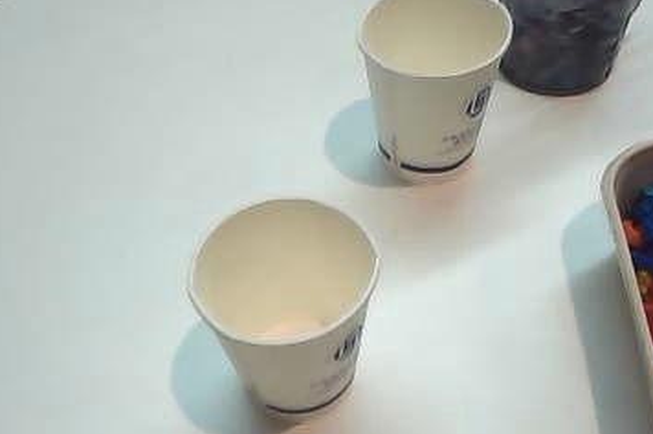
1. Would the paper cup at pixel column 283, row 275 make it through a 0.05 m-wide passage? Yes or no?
no
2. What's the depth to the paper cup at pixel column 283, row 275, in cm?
about 37.4 cm
